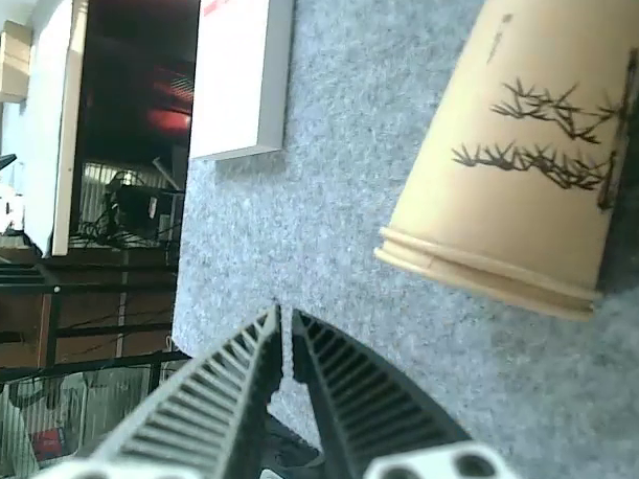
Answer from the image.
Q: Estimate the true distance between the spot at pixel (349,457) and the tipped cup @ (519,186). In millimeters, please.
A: Straight-line distance, the spot at pixel (349,457) to the tipped cup @ (519,186): 83 mm.
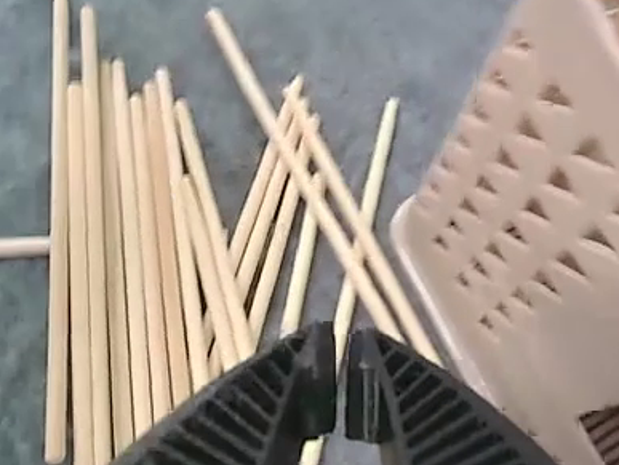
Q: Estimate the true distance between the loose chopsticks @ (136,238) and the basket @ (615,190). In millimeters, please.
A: Straight-line distance, the loose chopsticks @ (136,238) to the basket @ (615,190): 159 mm.
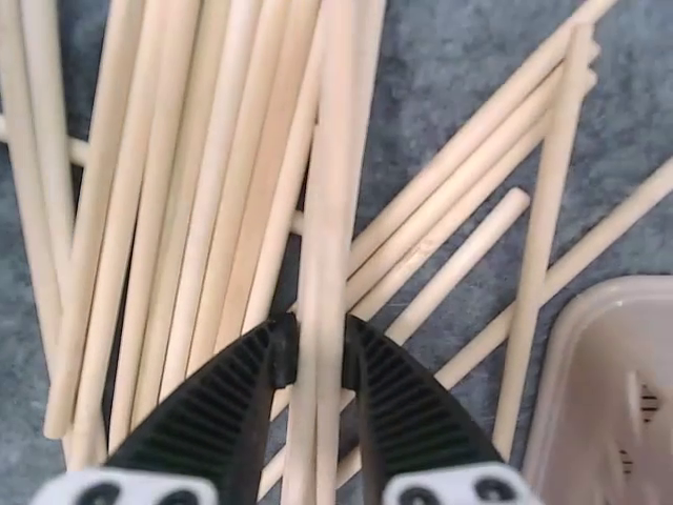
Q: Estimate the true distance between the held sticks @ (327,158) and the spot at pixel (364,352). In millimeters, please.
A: Straight-line distance, the held sticks @ (327,158) to the spot at pixel (364,352): 45 mm.
